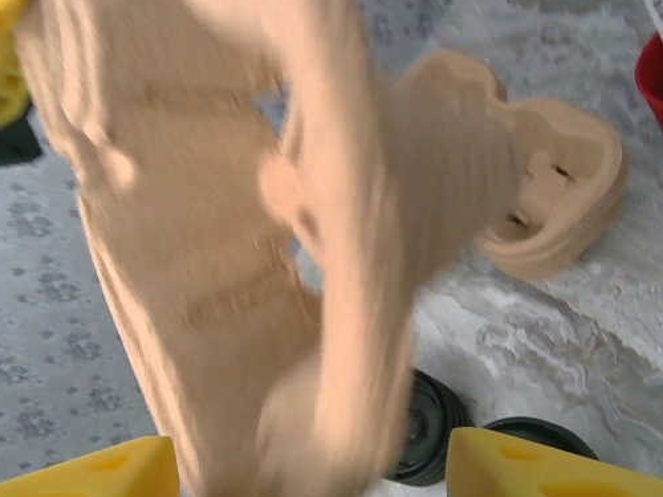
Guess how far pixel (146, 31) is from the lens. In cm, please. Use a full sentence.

Relative to the camera, pixel (146, 31) sits at a depth of 10.2 centimeters.

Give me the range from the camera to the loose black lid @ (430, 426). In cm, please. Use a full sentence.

The camera is separated from the loose black lid @ (430, 426) by 40.9 centimeters.

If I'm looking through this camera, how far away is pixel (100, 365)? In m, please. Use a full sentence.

In this image, the depth of pixel (100, 365) is roughly 0.654 meters.

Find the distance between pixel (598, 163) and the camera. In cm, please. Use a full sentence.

Pixel (598, 163) is at a depth of 32.9 centimeters.

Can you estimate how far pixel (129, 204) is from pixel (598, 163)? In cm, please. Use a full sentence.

The real-world distance between pixel (598, 163) and pixel (129, 204) is approximately 30.1 centimeters.

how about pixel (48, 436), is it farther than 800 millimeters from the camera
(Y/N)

N.

